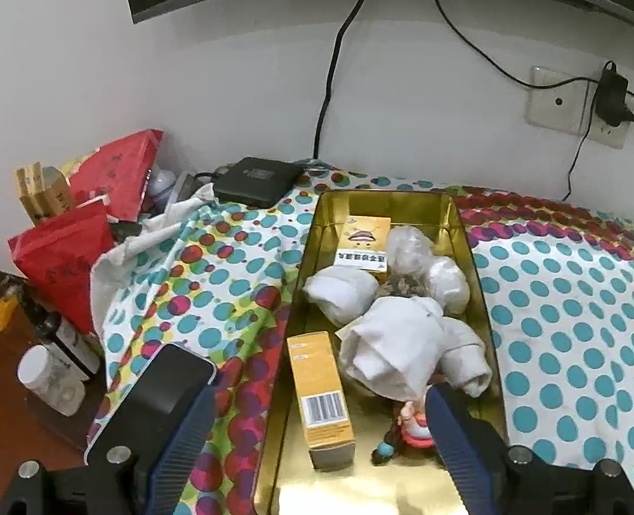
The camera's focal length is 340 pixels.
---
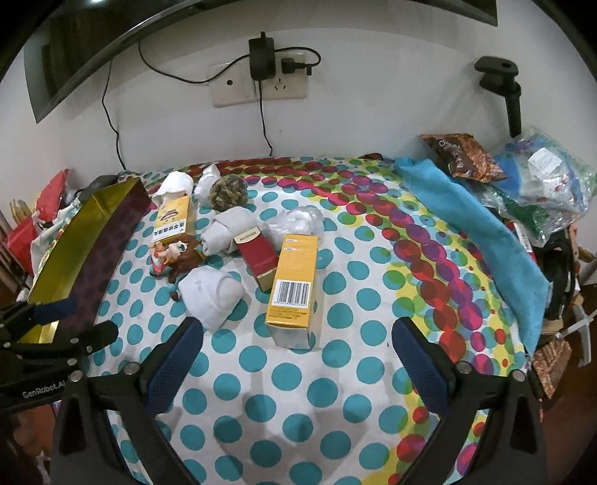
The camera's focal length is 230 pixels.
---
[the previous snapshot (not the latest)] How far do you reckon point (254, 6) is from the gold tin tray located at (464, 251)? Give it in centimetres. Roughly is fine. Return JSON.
{"estimate_cm": 42}

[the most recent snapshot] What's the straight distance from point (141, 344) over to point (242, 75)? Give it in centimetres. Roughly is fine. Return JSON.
{"estimate_cm": 41}

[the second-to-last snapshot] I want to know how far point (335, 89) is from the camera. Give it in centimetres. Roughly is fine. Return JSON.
{"estimate_cm": 45}

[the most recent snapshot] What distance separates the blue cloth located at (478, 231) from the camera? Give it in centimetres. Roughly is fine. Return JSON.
{"estimate_cm": 23}

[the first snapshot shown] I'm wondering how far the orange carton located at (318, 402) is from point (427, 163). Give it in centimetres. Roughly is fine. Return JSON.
{"estimate_cm": 40}

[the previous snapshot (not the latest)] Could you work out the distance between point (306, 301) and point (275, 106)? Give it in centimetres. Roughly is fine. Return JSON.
{"estimate_cm": 33}

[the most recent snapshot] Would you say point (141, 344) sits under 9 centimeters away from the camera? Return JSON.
{"estimate": false}

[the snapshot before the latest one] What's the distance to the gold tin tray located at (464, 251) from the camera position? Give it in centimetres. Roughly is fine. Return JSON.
{"estimate_cm": 32}

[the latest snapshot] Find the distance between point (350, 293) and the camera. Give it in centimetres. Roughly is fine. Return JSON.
{"estimate_cm": 22}

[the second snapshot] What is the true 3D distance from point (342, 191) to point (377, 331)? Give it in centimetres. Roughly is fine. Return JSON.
{"estimate_cm": 21}

